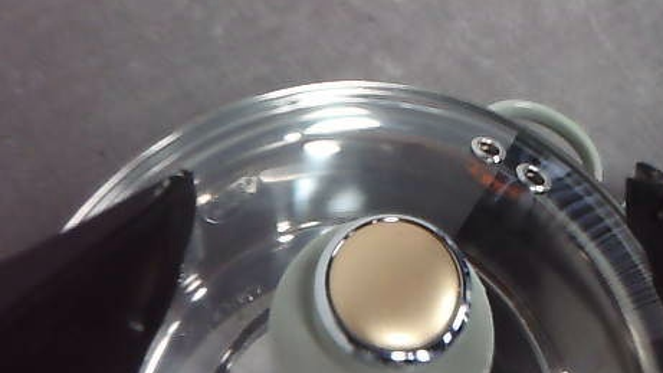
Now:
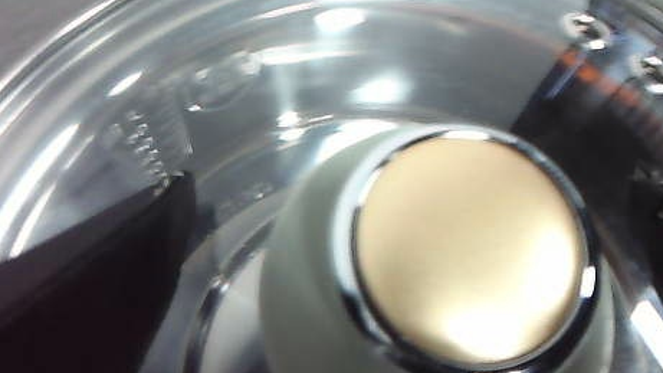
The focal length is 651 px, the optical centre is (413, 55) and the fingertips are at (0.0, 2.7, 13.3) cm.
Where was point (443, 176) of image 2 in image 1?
[379, 244]
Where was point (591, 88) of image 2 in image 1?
[493, 191]
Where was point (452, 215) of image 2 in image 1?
[384, 266]
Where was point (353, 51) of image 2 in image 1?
[328, 171]
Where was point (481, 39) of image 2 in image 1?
[419, 158]
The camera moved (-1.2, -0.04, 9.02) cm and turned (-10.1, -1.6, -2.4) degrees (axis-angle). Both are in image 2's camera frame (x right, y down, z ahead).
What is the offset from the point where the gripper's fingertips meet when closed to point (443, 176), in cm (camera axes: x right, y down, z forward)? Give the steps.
Same point in image 1: (379, 244)
Lens distortion: small
Without the rotation = (379, 244) rotated by (10.1, 1.6, 2.4) degrees = (393, 123)
Shift in y = 123 − 176 = -53 px
Pixels from centre = 123 − 55 = 68 px
Depth = (focal length × move down − pixels from centre × move ahead) / shift = (651 × (-0.04) − 68 × 9.02) / (-53) = (-26.04 − 613.36) / (-53) = -639.4 / (-53) = 12.1 cm
Right of the camera = (x − centre x) × depth / focal length = (443 − 413) × 12.1 / 651 = 0.6 cm
Down from the camera = (y − centre y) × depth / focal length = (176 − 55) × 12.1 / 651 = 2.2 cm
From the fingertips = (right, down, depth) − fingertips = (0.6, 2.2, 12.1) − (0.0, 2.7, 13.3) = (0.6, -0.5, -1.2) cm
Between the fingers? yes
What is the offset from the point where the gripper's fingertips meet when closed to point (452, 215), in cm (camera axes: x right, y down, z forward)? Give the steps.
Same point in image 1: (384, 266)
Lens distortion: small
Without the rotation = (384, 266) rotated by (10.1, 1.6, 2.4) degrees = (397, 144)
Shift in y = 144 − 215 = -71 px
Pixels from centre = 144 − 55 = 89 px
Depth = (focal length × move down − pixels from centre × move ahead) / shift = (651 × (-0.04) − 89 × 9.02) / (-71) = (-26.04 − 802.78) / (-71) = -828.82 / (-71) = 11.7 cm
Right of the camera = (x − centre x) × depth / focal length = (452 − 413) × 11.7 / 651 = 0.7 cm
Down from the camera = (y − centre y) × depth / focal length = (215 − 55) × 11.7 / 651 = 2.9 cm
From the fingertips = (right, down, depth) − fingertips = (0.7, 2.9, 11.7) − (0.0, 2.7, 13.3) = (0.7, 0.2, -1.6) cm
Between the fingers? yes
